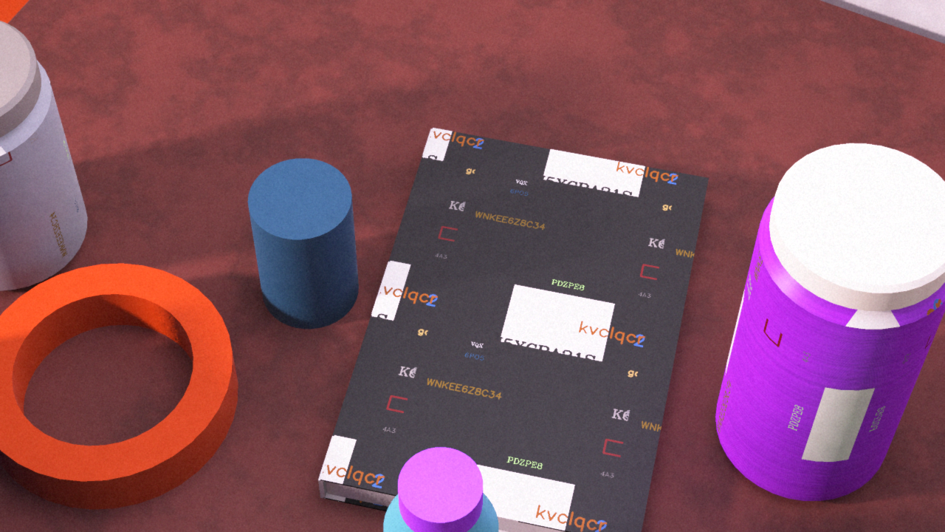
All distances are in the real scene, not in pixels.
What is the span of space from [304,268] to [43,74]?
0.451ft

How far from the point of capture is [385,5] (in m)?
0.883

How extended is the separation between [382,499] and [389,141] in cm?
19.8

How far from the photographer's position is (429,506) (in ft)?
1.952

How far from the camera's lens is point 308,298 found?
2.447ft

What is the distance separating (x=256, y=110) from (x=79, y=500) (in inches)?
8.91

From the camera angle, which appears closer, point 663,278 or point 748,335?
point 748,335

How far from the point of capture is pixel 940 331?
76.7cm

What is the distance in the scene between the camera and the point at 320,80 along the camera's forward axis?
85.2 cm

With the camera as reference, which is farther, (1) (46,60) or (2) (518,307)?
(1) (46,60)

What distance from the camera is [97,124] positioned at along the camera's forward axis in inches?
32.85

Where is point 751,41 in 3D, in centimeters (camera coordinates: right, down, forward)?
(14.2, -11.4, 87.1)

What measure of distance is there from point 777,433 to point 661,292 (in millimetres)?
104

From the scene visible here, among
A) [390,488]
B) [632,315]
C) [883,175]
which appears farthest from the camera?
[632,315]

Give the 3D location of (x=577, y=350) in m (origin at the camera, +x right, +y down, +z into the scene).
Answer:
(0.045, 0.037, 0.740)

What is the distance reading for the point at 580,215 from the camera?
78.4 cm

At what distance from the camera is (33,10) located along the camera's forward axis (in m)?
0.879

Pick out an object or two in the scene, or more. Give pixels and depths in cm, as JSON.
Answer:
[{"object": "book", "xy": [524, 333], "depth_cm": 74.5}, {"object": "cylinder", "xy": [305, 242], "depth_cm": 71.3}]
